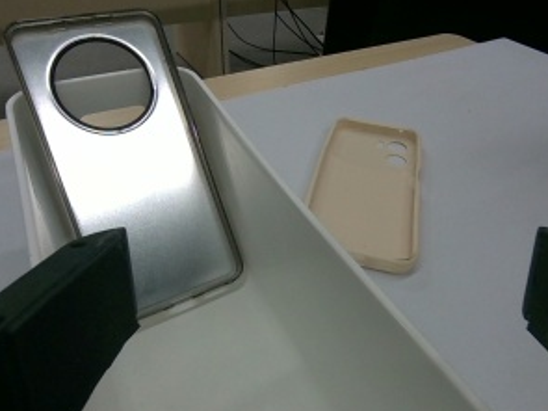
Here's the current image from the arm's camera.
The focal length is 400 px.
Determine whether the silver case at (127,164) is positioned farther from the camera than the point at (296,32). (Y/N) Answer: N
